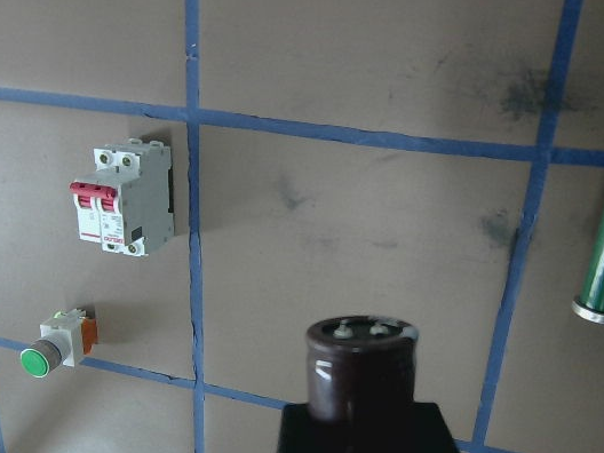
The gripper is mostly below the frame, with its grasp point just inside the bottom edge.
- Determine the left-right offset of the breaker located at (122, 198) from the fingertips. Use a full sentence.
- The lateral move that lines the hand up with the breaker located at (122, 198) is 14.1 centimeters to the left.
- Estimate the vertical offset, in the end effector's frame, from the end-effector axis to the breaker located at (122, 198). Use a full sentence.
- In the eye-in-hand camera, the up/down gap between the gripper's aim and the breaker located at (122, 198) is 6.9 centimeters up.
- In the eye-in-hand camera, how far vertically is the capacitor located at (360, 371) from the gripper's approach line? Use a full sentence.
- In tool coordinates, the vertical delta from the gripper's pointing axis to the capacitor located at (360, 371) is 2.9 centimeters up.
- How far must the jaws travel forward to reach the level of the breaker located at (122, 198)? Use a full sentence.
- To be level with the breaker located at (122, 198), the gripper must still advance 19.7 centimeters.
